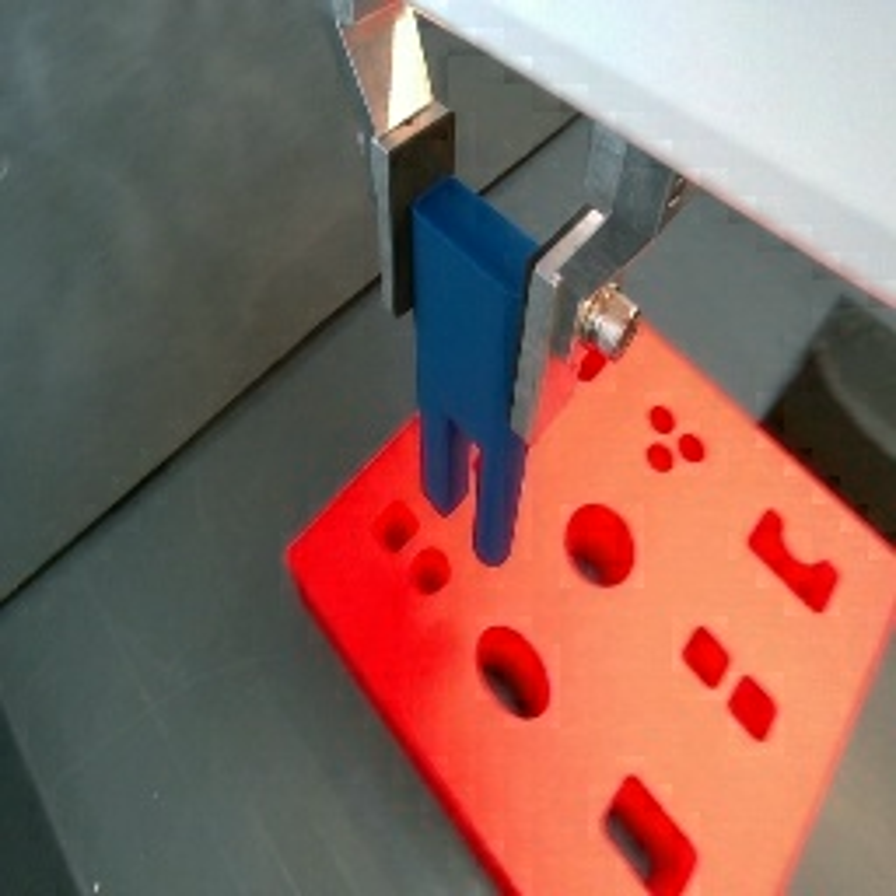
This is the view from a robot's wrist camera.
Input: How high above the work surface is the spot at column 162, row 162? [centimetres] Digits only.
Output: 9.5
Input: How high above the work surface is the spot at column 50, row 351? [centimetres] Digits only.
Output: 6.6
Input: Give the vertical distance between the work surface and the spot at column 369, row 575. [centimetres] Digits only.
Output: 4.9
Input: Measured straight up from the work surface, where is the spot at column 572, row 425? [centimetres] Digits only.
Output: 4.9
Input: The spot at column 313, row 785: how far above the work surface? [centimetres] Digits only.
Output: 0.0
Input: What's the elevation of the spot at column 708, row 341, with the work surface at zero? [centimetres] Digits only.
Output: 0.0
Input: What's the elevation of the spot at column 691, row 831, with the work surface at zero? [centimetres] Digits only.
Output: 4.9
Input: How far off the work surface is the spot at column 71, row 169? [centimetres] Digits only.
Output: 10.8
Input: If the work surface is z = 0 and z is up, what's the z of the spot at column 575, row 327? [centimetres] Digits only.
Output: 21.6
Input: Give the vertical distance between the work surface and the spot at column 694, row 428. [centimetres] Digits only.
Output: 4.9
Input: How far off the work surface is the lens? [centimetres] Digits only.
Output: 30.3
